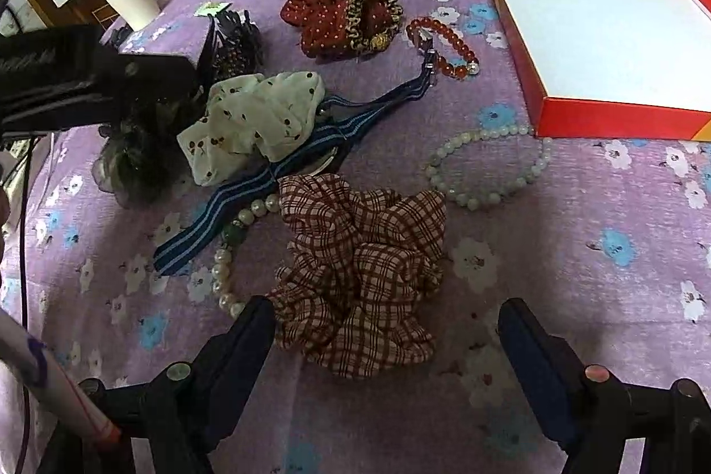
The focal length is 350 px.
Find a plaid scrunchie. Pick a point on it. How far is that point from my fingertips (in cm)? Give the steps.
Where the fingertips would meet: at (389, 303), depth: about 12.9 cm
Plaid scrunchie: at (362, 265), depth: about 13.2 cm
Ahead = object depth - fingertip depth = 13.2 - 12.9 = 0.3 cm
Right of the fingertips: about -1.0 cm
Down from the fingertips: about -1.4 cm
Straight-line distance = sqrt(ahead^2 + right^2 + down^2) = sqrt(0.3^2 + (-1.0)^2 + (-1.4)^2) = 1.7 cm
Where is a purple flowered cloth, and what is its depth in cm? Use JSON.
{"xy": [620, 299], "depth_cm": 13.3}
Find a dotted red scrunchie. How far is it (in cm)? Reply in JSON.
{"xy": [325, 17], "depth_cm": 21.6}
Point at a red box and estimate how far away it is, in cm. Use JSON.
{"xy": [643, 114], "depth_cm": 14.7}
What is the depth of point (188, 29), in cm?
32.6
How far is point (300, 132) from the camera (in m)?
0.179
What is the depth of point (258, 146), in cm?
18.0
